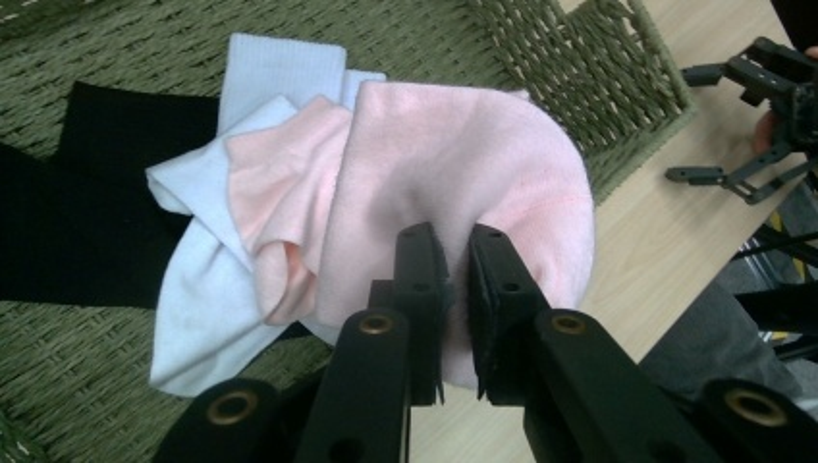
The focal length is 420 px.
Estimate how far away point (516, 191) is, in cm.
11.5
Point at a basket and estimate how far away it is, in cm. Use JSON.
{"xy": [587, 58], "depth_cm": 25.9}
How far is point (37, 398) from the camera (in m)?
0.217
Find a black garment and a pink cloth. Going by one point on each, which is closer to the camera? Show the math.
Black garment: at (89, 236), depth ≈ 21.3 cm
Pink cloth: at (462, 159), depth ≈ 11.8 cm
Comparison: 11.8 < 21.3
Answer: pink cloth
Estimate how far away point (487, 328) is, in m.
0.080
